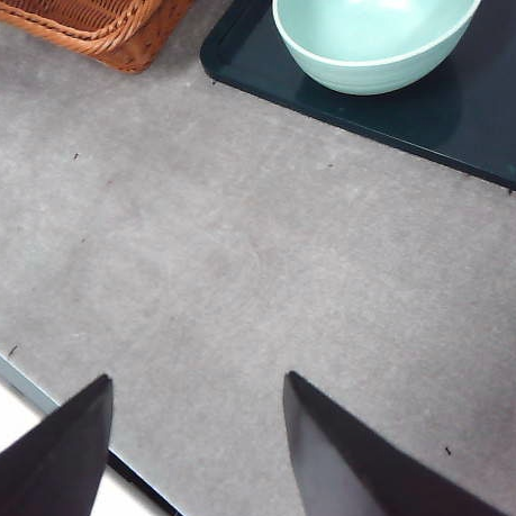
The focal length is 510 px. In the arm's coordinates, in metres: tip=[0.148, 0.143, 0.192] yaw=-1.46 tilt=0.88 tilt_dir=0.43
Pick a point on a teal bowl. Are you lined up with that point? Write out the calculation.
Teal bowl: at (362, 47)
Where the gripper would land if lowered straight down: (309, 459)
Error right in the picture: about 0.061 m
Error up in the picture: about 0.262 m
Picture right, in the arm's axes = (cos(yaw), sin(yaw)) = (cos(-1.46), sin(-1.46)) = (0.111, -0.994)
Picture up, in the arm's axes = (-sin(yaw), cos(yaw)) = (0.994, 0.111)
Move = error right * picture right + error up * picture up = 0.061 * (0.111, -0.994) + 0.262 * (0.994, 0.111) = (0.267, -0.032) m
New position = tip + move = (0.148, 0.143) + (0.267, -0.032) = (0.415, 0.111) m
Length of the move = sqrt(0.267^2 + (-0.032)^2) = 0.269 m
Lined up (within 0.02 m)? 0.269 >= 0.02, so no
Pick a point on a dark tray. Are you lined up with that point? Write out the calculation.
Dark tray: at (472, 117)
Where the gripper would land if lowered straight down: (309, 459)
Error right in the picture: about 0.116 m
Error up in the picture: about 0.192 m
Picture right, in the arm's axes = (cos(yaw), sin(yaw)) = (cos(-1.46), sin(-1.46)) = (0.111, -0.994)
Picture up, in the arm's axes = (-sin(yaw), cos(yaw)) = (0.994, 0.111)
Move = error right * picture right + error up * picture up = 0.116 * (0.111, -0.994) + 0.192 * (0.994, 0.111) = (0.204, -0.094) m
New position = tip + move = (0.148, 0.143) + (0.204, -0.094) = (0.352, 0.049) m
Length of the move = sqrt(0.204^2 + (-0.094)^2) = 0.225 m
Lined up (within 0.02 m)? 0.225 >= 0.02, so no
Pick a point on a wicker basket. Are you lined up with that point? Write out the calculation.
Wicker basket: at (120, 33)
Where the gripper would land if lowered straight down: (309, 459)
Error right in the picture: about -0.093 m
Error up in the picture: about 0.272 m
Picture right, in the arm's axes = (cos(yaw), sin(yaw)) = (cos(-1.46), sin(-1.46)) = (0.111, -0.994)
Picture up, in the arm's axes = (-sin(yaw), cos(yaw)) = (0.994, 0.111)
Move = error right * picture right + error up * picture up = -0.093 * (0.111, -0.994) + 0.272 * (0.994, 0.111) = (0.260, 0.123) m
New position = tip + move = (0.148, 0.143) + (0.260, 0.123) = (0.408, 0.266) m
Length of the move = sqrt(0.260^2 + 0.123^2) = 0.288 m
Lined up (within 0.02 m)? 0.288 >= 0.02, so no
